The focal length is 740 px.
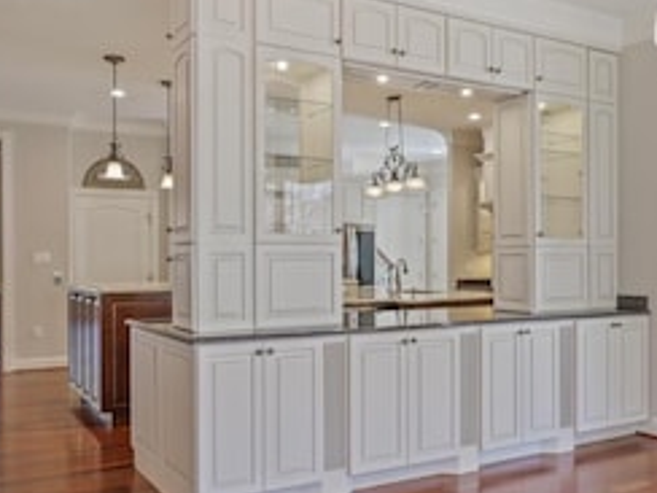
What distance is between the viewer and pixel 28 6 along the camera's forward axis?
491 cm

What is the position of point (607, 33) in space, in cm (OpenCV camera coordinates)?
(194, -147, 505)

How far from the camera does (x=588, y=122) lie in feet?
16.4

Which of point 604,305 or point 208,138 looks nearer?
point 208,138

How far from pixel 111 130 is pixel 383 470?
6.33 metres

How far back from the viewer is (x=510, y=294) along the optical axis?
487 cm

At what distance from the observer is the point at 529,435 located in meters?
4.48

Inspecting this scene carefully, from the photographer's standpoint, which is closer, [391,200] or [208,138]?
[208,138]

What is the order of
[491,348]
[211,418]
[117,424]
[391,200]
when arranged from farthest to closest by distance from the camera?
[391,200]
[117,424]
[491,348]
[211,418]

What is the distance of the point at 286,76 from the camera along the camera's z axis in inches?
151

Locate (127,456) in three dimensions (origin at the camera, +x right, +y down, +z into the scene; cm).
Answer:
(-123, 130, 463)

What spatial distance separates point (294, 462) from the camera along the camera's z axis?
12.0ft

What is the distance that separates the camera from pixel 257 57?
369 cm

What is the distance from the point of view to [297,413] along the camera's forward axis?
3.69m

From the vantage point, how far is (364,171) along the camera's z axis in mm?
12044

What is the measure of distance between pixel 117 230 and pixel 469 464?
19.7 ft

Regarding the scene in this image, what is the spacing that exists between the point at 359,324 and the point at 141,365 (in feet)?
4.17

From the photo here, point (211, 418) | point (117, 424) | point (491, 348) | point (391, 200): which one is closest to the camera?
point (211, 418)

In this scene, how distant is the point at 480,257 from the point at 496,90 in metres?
4.16

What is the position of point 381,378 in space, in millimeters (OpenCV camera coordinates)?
(290, 706, 3934)

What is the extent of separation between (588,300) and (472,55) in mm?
1866

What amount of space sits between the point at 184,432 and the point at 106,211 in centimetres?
584

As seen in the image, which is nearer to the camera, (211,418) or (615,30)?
(211,418)
